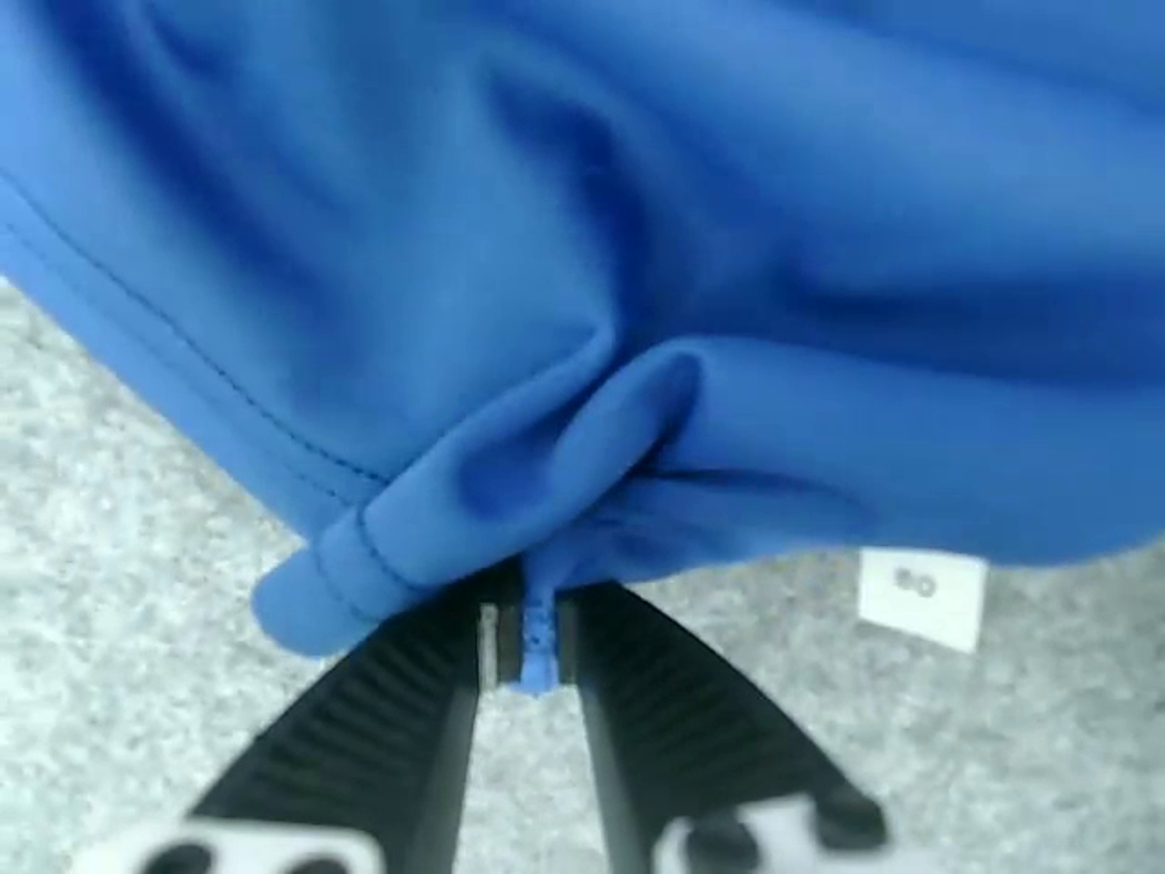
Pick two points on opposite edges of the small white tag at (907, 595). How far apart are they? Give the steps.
Physical size ≈ 1.9 cm
Opposite edges: (858, 588), (984, 607)
Apparent size = sqrt((984 - 858)^2 + (607 - 588)^2) = 127 px
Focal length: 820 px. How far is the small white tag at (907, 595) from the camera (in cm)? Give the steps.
Depth = focal length * physical size / apparent size = 820 * 1.9 / 127 = 12.3 cm
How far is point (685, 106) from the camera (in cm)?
9.8
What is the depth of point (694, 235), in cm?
10.4
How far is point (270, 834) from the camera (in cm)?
7.5
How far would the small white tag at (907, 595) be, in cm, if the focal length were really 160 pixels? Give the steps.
Depth = focal length * physical size / apparent size = 160 * 1.9 / 127 = 2.4 cm
